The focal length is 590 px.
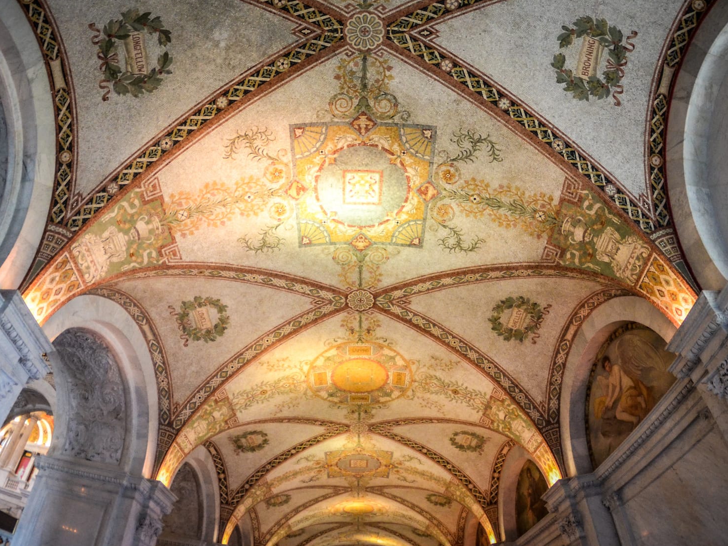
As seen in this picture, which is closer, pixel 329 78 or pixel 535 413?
pixel 329 78

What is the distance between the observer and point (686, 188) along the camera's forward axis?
572cm

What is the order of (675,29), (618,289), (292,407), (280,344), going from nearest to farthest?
1. (675,29)
2. (618,289)
3. (280,344)
4. (292,407)

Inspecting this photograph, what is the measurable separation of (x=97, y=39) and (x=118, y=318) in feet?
13.1

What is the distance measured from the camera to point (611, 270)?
23.1 ft

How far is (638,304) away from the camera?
720 cm

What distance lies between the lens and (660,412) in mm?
6707

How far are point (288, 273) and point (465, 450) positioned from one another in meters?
6.65

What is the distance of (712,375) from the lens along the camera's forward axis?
17.0ft

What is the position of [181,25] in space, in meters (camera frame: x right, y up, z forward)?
(-1.74, 2.35, 5.66)

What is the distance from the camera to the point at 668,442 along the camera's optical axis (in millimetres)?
6703

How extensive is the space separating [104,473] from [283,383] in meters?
3.34

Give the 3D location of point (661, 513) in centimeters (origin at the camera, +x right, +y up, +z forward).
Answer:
(356, -288, 695)

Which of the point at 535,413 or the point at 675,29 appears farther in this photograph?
the point at 535,413

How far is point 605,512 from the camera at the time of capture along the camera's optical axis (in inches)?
330

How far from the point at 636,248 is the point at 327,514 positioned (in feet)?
46.2

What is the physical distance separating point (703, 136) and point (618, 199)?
982 mm

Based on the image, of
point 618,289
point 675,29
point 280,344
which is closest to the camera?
point 675,29

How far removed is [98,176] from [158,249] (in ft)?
4.66

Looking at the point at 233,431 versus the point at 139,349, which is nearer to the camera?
the point at 139,349

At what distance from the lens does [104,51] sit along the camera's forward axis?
571 centimetres

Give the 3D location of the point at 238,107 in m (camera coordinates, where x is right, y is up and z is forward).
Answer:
(-1.34, 1.77, 6.36)

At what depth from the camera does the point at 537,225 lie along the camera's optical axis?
7.39 metres
